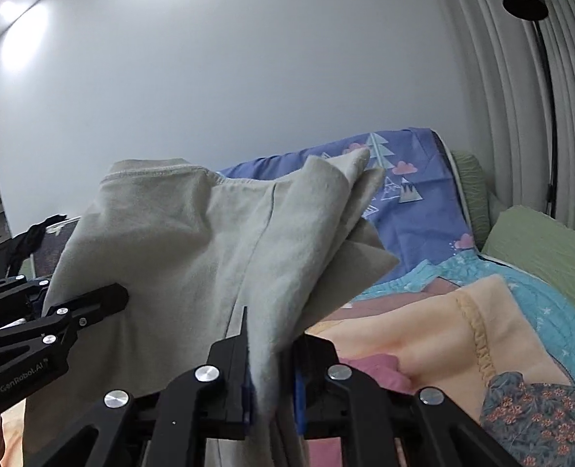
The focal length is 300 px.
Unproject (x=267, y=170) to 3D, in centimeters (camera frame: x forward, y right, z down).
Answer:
(102.9, -6.9, -22.0)

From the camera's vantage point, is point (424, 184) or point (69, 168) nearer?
point (424, 184)

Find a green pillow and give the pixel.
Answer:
(556, 263)

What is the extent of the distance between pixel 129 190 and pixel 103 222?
1.36 inches

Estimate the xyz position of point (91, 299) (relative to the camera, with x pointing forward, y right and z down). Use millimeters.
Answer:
(145, -114, 38)

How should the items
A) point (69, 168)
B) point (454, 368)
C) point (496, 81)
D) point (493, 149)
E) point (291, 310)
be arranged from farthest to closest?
point (69, 168) > point (493, 149) > point (496, 81) > point (454, 368) > point (291, 310)

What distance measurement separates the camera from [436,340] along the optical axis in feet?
1.510

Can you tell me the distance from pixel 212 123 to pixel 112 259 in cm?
110.3

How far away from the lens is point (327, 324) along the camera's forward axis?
606 mm

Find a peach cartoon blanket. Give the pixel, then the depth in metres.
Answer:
(449, 327), 0.466 metres

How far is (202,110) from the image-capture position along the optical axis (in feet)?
3.720

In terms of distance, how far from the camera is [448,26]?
95.7cm

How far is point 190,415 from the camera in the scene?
61mm

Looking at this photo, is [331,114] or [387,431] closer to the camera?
[387,431]

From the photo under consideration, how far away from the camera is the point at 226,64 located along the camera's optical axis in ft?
3.552

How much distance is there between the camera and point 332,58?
1.064m

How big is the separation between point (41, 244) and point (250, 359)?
1.620 meters

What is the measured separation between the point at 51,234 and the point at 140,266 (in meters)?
1.443

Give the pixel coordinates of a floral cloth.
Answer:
(556, 429)

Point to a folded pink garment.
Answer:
(371,371)

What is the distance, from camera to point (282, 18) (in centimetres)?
102.0
